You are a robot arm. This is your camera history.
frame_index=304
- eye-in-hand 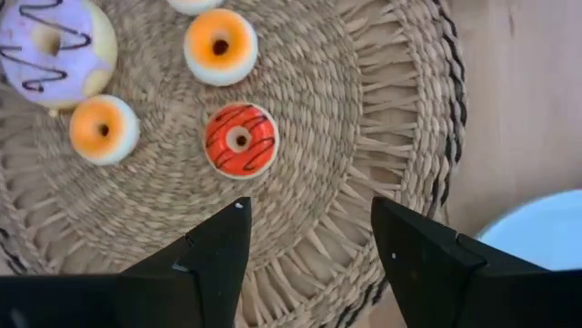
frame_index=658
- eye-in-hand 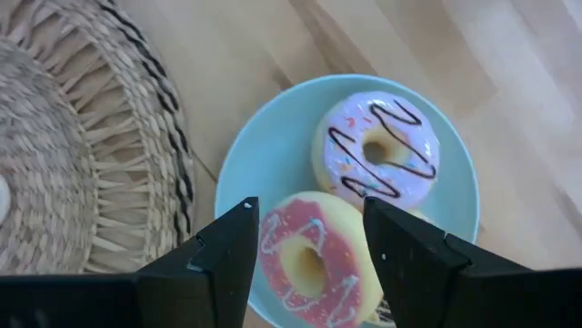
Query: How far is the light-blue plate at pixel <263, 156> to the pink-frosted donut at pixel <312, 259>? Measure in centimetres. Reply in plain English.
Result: Around 7.6 centimetres, point to point.
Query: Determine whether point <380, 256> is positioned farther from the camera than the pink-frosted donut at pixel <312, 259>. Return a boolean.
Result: false
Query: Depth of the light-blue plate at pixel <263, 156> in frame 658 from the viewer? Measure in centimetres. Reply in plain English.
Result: The depth is 20.5 centimetres.
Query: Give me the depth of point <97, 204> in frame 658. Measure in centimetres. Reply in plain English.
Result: Around 19.8 centimetres.
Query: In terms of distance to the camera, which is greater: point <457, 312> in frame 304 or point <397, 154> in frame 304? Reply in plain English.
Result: Probably point <397, 154> in frame 304.
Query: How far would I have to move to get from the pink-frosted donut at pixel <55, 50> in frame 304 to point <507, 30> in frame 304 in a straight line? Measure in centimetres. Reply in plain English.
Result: That's roughly 30.0 centimetres.
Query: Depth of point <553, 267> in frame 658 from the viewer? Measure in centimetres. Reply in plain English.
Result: Roughly 23.4 centimetres.
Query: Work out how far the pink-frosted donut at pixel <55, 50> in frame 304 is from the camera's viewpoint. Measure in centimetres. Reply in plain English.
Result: The depth is 20.1 centimetres.
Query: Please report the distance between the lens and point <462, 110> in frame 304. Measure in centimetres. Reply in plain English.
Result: About 18.8 centimetres from the camera.
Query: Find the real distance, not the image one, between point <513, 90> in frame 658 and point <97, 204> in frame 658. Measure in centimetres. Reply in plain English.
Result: 31.8 centimetres or so.
